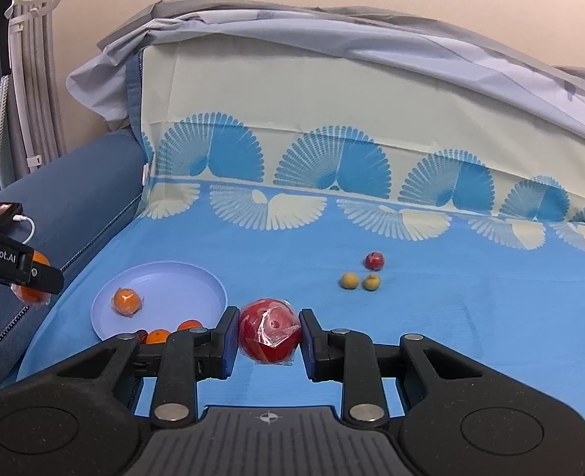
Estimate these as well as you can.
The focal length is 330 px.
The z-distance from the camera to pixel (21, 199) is 40.3 cm.
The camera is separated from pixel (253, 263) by 58.0 cm.
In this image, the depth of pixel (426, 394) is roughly 6.3 cm.
